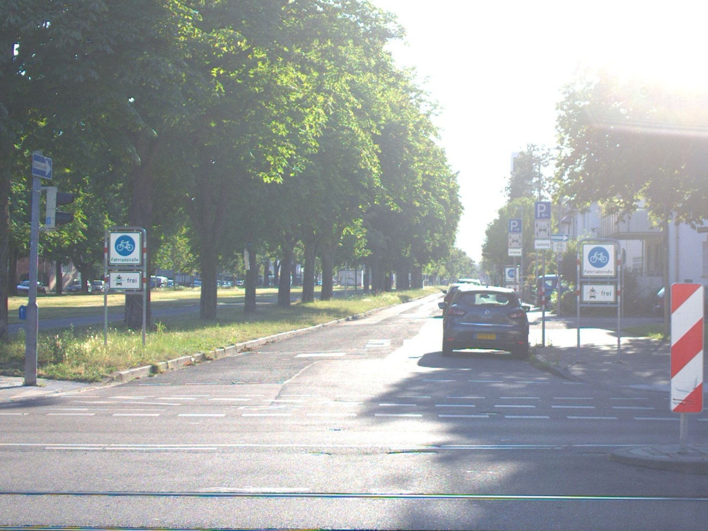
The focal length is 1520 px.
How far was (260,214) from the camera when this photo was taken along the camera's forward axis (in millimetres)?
55210

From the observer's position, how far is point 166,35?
83.6 feet

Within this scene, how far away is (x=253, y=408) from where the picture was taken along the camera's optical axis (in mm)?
17754

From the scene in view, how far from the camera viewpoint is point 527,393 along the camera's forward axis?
67.8ft

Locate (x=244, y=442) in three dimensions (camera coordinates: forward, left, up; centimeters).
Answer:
(1388, 101, -161)

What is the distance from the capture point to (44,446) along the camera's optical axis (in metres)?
13.4

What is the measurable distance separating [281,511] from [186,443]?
4.48m

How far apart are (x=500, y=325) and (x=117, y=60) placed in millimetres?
9221

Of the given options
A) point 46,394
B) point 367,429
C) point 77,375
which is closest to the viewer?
point 367,429

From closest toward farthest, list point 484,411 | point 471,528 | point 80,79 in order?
point 471,528 → point 484,411 → point 80,79

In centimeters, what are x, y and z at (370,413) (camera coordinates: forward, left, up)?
(1695, -18, -165)

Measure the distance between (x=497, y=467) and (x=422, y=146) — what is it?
58.3 meters

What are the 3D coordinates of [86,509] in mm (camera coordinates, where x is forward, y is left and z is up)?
(9471, 1666, -1514)

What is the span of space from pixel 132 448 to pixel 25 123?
40.7 feet

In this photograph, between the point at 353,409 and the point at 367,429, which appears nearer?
the point at 367,429

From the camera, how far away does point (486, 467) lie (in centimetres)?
1167

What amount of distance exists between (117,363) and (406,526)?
15760 millimetres

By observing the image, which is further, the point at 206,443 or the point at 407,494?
the point at 206,443

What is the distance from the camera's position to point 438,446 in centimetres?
1360

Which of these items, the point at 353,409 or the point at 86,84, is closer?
the point at 353,409

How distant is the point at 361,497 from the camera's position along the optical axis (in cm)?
1029

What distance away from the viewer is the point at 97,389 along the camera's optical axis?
71.0ft

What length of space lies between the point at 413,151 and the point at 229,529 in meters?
60.9
